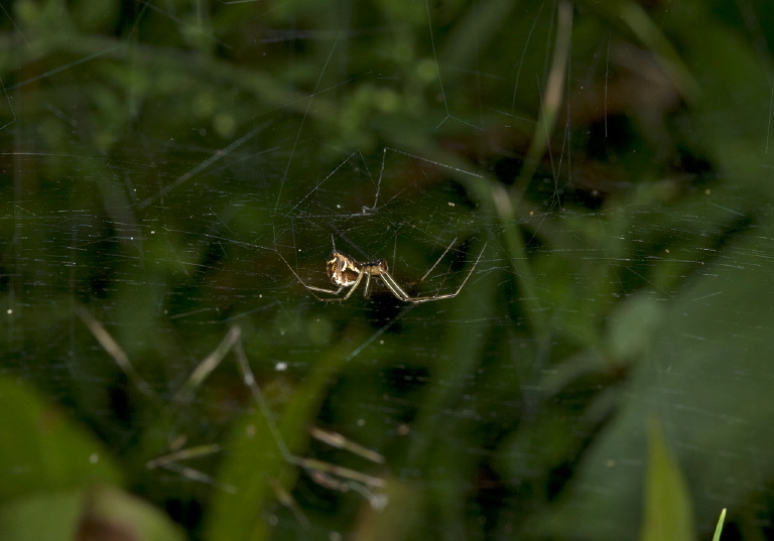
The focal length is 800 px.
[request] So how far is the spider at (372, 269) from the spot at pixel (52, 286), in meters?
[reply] The spider at (372, 269) and the spot at pixel (52, 286) sit about 0.032 metres from each other.
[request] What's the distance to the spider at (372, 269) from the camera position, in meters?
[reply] The range from the camera to the spider at (372, 269) is 0.069 metres.
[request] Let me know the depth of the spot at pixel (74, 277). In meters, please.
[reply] The distance between the lens and the spot at pixel (74, 277) is 0.075 metres.
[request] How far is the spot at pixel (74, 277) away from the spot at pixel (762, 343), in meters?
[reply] The estimated distance from the spot at pixel (762, 343) to the spot at pixel (74, 277) is 0.062 metres.
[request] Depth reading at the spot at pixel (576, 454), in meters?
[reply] The distance between the lens and the spot at pixel (576, 454) is 0.078 metres.
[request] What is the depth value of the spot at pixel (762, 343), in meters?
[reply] Relative to the camera, the spot at pixel (762, 343) sits at a depth of 0.068 metres.
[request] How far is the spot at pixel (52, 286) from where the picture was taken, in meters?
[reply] In this image, the depth of the spot at pixel (52, 286) is roughly 0.077 metres.
